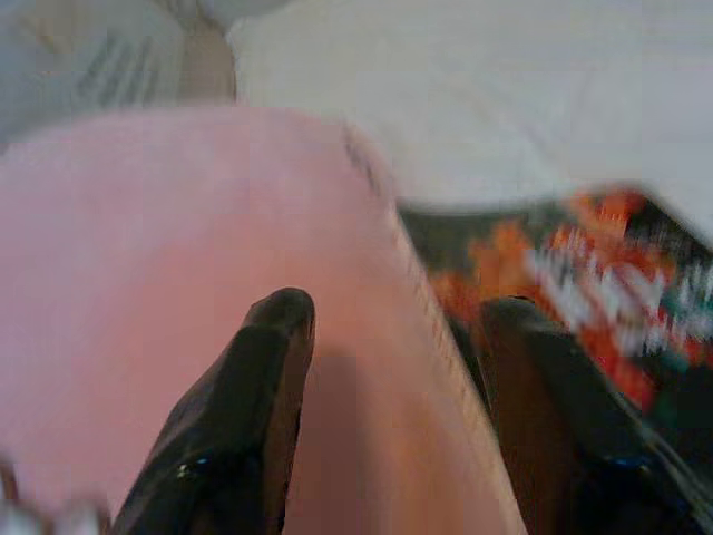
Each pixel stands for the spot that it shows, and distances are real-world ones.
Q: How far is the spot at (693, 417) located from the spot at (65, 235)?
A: Roughly 228 mm.
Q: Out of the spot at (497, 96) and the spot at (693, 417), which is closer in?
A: The spot at (693, 417).
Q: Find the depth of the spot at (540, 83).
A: Roughly 364 mm.
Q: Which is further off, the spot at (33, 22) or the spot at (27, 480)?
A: The spot at (33, 22).
